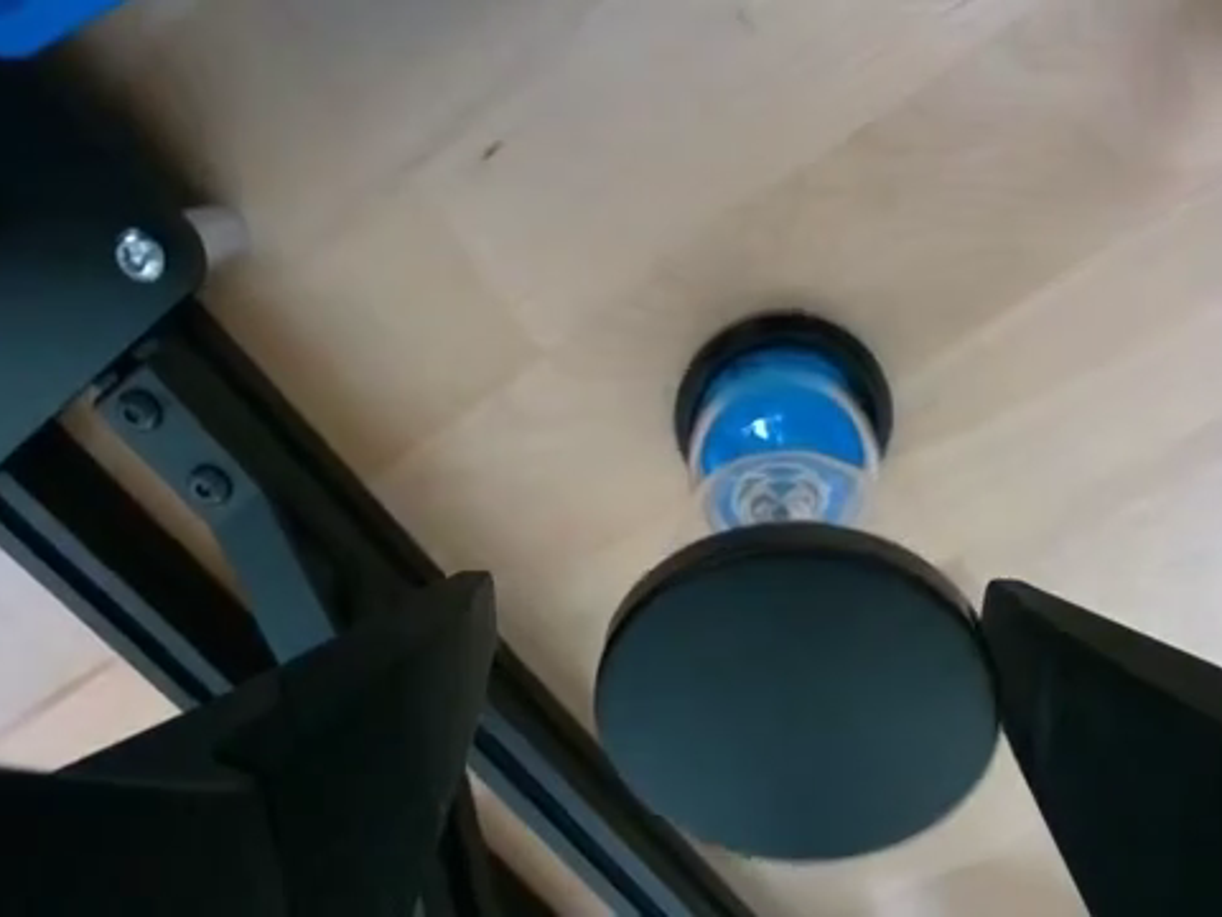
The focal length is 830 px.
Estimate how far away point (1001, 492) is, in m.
0.187
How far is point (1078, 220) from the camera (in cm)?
16.1
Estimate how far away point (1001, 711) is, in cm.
9.8
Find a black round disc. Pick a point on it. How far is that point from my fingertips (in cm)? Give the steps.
Where the fingertips would meet: pixel (733, 611), depth ≈ 11.0 cm
Black round disc: pixel (793, 699), depth ≈ 9.0 cm
Forward = object depth − fingertip depth = 9.0 − 11.0 = -2.0 cm
Right of the fingertips ≈ 0.5 cm
Down from the fingertips ≈ 0.6 cm
Distance = √(forward² + right² + down²) = √((-2.0)² + 0.5² + 0.6²) = 2.1 cm
